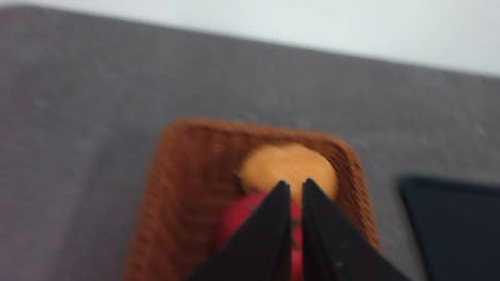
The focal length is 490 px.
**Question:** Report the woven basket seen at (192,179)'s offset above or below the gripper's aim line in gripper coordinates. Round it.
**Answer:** Down by 8 in.

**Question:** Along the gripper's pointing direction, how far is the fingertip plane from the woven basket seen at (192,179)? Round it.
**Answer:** Roughly 12 in.

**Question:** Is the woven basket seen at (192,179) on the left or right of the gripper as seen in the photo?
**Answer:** Left.

